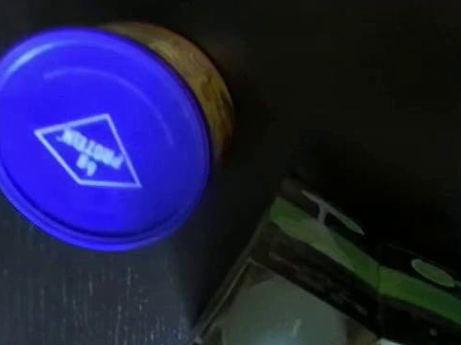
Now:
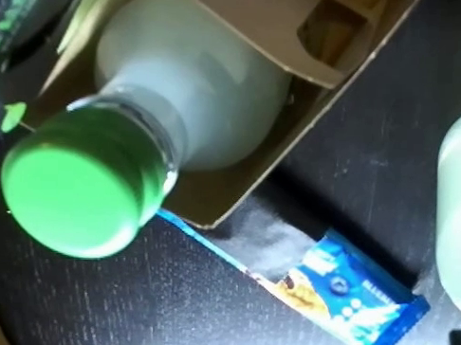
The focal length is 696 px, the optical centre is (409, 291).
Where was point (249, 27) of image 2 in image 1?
out of view
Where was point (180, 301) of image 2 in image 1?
out of view
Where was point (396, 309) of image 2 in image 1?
out of view
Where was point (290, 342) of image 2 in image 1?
out of view
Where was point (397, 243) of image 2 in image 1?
out of view
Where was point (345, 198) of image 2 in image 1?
out of view
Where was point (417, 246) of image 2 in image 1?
out of view
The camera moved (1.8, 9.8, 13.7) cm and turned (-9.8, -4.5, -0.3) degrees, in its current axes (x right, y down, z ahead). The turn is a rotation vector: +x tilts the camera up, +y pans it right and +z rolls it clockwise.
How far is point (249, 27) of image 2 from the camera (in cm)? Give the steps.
In image 1: out of view, so can't triangulate
Estimated depth: about 16.8 cm
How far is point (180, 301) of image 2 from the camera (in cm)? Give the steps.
In image 1: out of view, so can't triangulate
Estimated depth: about 34.8 cm
